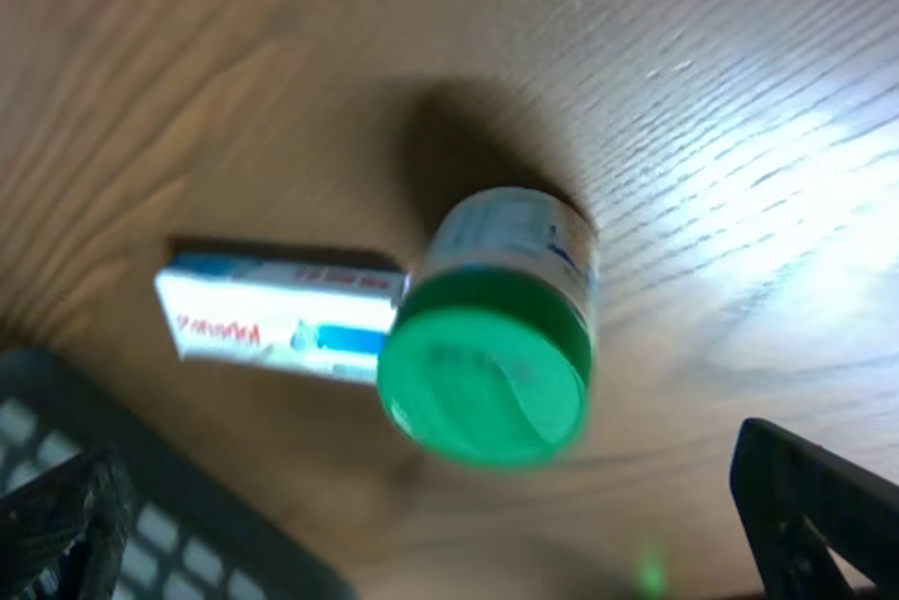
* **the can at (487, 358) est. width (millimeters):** 60
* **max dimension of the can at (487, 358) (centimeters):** 10.1
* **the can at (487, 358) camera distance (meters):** 0.176
